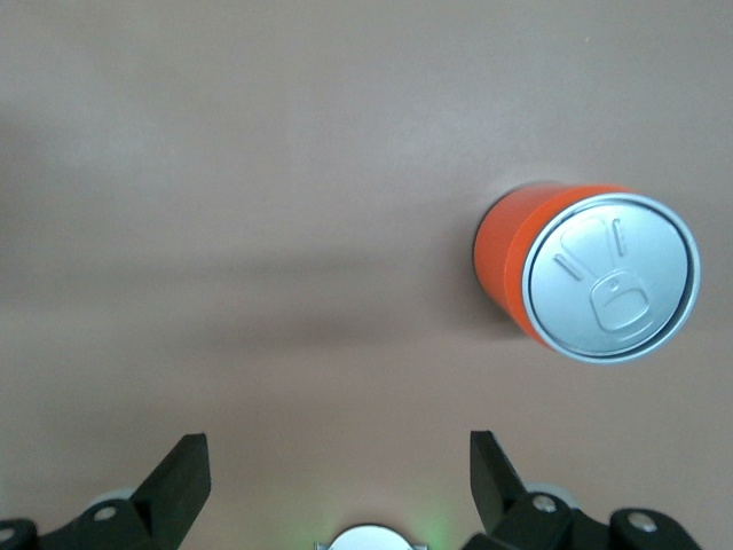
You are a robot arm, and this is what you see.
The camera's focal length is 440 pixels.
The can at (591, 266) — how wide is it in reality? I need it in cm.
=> 16.5 centimeters
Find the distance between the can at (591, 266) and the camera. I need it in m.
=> 0.415 meters
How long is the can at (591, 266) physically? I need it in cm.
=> 24.6 centimeters
